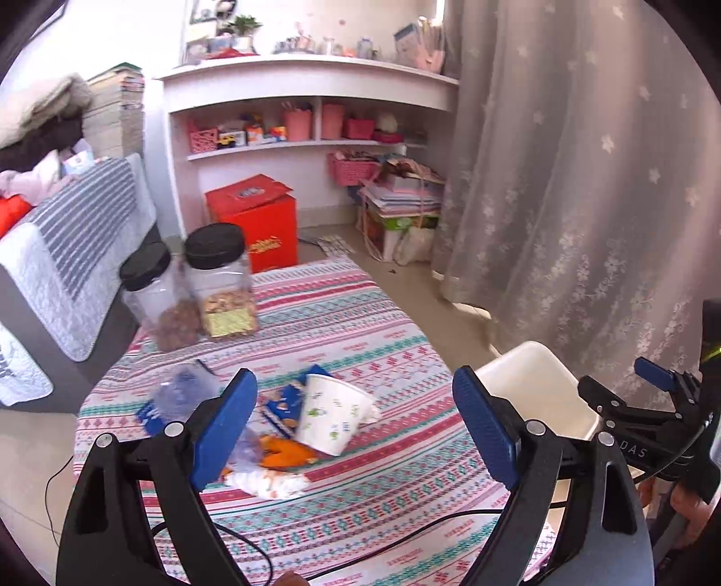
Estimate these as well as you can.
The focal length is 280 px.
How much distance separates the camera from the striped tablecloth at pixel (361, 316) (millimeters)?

Approx. 491 millimetres.

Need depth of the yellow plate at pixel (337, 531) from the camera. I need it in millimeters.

This image doesn't seem to have a yellow plate in it.

